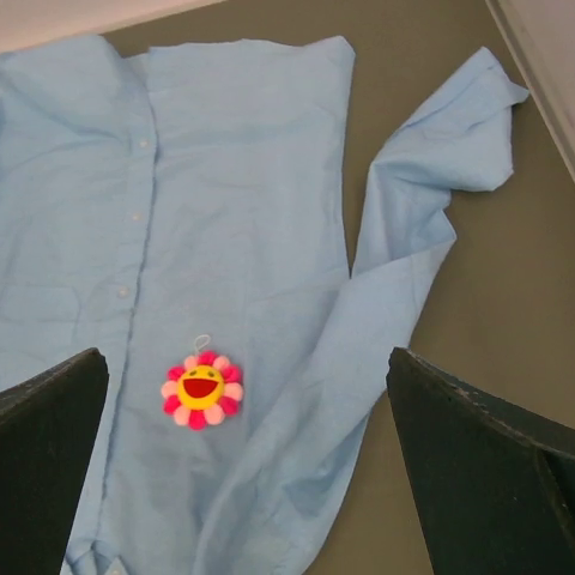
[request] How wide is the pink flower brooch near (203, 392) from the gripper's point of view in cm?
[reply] Approximately 6.9 centimetres.
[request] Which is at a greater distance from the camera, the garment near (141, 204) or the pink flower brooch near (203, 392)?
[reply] The garment.
